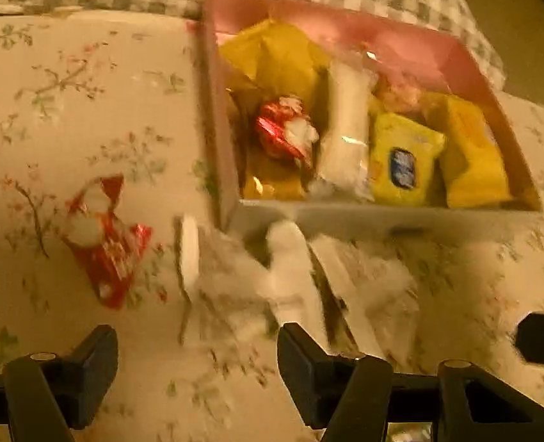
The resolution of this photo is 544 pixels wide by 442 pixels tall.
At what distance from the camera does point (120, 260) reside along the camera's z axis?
238mm

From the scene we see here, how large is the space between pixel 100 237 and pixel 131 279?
0.123 feet

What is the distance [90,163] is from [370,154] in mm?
189

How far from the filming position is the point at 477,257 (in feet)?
1.15

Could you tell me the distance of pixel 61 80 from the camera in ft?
1.00

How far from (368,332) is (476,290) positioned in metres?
0.14

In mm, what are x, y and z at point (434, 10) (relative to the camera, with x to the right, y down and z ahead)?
(166, -204, 422)

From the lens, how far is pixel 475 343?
0.31 meters

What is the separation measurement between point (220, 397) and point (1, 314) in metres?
0.13

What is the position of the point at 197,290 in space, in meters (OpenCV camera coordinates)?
(-0.041, 0.039, 0.262)

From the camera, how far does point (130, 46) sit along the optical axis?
1.114ft

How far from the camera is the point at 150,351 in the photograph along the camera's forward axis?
0.804 feet

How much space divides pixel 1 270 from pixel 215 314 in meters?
0.12

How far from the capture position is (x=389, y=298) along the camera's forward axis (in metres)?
0.25

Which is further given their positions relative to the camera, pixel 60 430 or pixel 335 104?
pixel 335 104

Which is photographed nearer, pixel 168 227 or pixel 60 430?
pixel 60 430

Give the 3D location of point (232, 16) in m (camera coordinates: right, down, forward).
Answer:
(-0.029, -0.166, 0.365)

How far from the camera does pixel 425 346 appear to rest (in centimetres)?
29.8

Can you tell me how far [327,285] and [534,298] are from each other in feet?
0.68

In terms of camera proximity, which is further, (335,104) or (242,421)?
(335,104)

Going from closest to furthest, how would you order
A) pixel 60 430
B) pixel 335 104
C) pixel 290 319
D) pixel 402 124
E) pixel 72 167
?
pixel 60 430, pixel 290 319, pixel 72 167, pixel 335 104, pixel 402 124

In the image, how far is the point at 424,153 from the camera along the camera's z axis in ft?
1.11

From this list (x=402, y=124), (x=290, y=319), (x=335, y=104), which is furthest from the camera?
(x=402, y=124)
